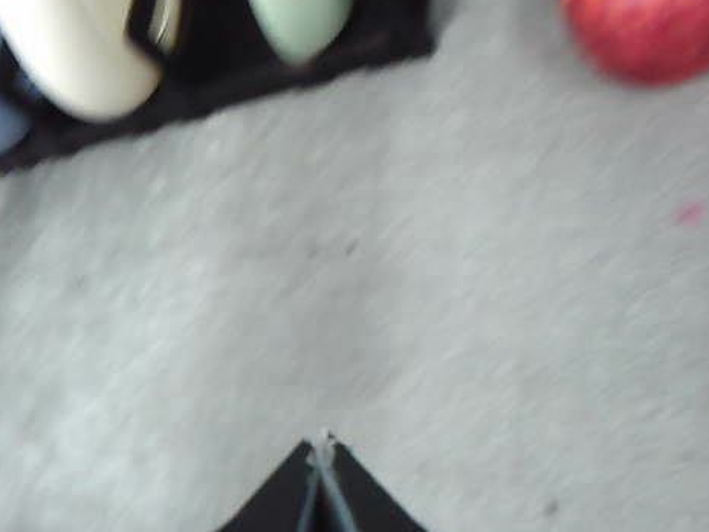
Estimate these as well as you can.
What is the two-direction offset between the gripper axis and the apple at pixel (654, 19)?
12.2 cm right, 8.4 cm up
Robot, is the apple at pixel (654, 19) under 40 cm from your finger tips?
yes
